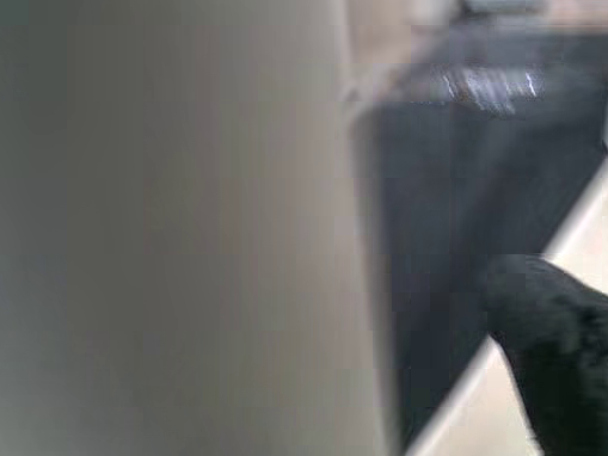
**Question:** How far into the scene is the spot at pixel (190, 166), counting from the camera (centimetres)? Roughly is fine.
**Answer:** 6 centimetres

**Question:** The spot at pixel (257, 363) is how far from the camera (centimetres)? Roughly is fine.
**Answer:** 6 centimetres

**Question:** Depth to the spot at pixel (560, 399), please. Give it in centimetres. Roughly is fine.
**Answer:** 7 centimetres

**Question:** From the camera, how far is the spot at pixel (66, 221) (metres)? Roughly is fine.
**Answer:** 0.06 metres

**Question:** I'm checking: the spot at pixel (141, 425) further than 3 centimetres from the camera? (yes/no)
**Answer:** Yes

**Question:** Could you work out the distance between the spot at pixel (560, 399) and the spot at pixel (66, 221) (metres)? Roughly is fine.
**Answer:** 0.07 metres

